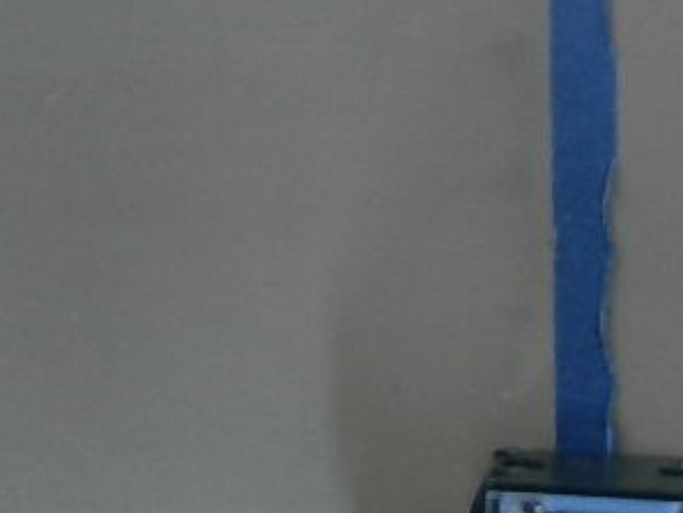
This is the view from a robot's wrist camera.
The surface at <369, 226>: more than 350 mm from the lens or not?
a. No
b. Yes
a.
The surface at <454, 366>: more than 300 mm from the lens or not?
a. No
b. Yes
a.
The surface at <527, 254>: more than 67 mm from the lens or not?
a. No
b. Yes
b.
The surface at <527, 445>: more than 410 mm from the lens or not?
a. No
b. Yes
a.
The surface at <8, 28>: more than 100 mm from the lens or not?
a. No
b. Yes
b.
